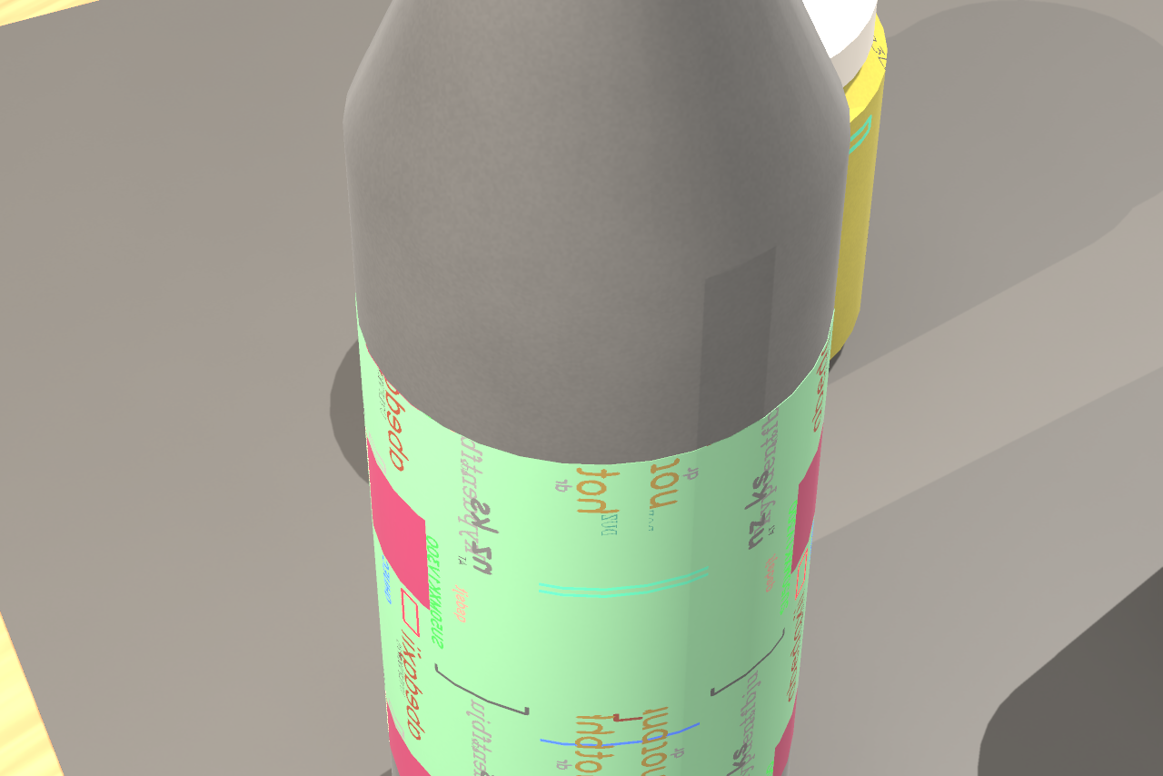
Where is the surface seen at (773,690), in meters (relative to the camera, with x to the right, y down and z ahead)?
(0.033, 0.052, 0.482)

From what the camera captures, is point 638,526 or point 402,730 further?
point 402,730

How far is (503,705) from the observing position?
1.518 ft

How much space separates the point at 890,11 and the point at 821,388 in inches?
12.23

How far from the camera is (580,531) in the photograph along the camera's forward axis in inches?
16.79

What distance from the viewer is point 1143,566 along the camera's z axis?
0.599 m

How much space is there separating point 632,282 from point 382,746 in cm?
20.2

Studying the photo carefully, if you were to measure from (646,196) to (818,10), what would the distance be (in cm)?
20.1

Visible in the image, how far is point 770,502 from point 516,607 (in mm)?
44

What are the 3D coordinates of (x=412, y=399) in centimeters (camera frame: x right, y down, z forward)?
(-2.6, 0.2, 42.3)

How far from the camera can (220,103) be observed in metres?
0.705

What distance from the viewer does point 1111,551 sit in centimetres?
60.2

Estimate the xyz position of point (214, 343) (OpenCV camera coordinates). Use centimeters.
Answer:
(-8.5, -1.0, 64.5)

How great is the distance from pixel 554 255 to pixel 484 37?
3.2cm

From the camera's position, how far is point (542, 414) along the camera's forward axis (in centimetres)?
40.9

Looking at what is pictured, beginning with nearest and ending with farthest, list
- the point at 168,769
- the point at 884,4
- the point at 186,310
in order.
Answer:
the point at 168,769, the point at 186,310, the point at 884,4

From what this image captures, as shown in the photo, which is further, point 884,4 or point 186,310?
point 884,4

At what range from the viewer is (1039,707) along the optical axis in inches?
22.53

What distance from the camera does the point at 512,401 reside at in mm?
409

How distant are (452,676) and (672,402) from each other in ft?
0.267

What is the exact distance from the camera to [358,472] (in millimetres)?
617

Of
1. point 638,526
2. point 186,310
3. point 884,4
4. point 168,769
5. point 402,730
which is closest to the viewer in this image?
point 638,526
